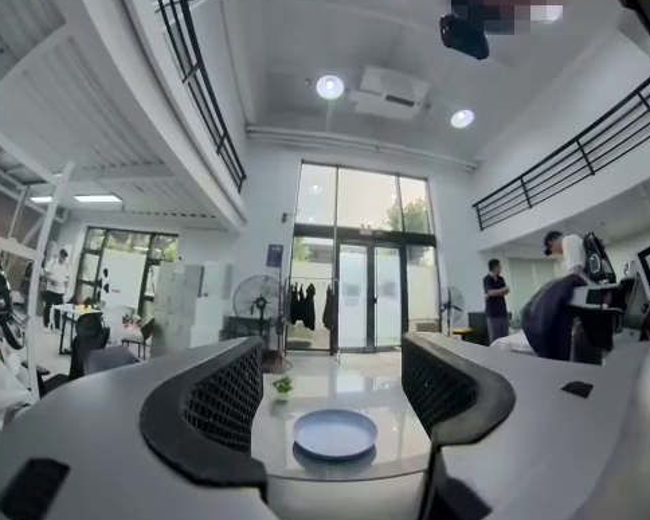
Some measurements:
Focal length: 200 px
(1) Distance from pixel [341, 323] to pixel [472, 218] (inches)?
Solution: 179.8 inches
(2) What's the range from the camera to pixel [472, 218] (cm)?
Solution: 481.8 centimeters
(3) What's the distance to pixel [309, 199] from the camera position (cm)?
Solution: 466.6 centimeters
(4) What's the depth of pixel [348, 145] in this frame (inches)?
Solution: 175.6 inches
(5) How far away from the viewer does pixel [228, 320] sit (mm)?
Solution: 3480 millimeters
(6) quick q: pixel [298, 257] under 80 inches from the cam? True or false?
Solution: false
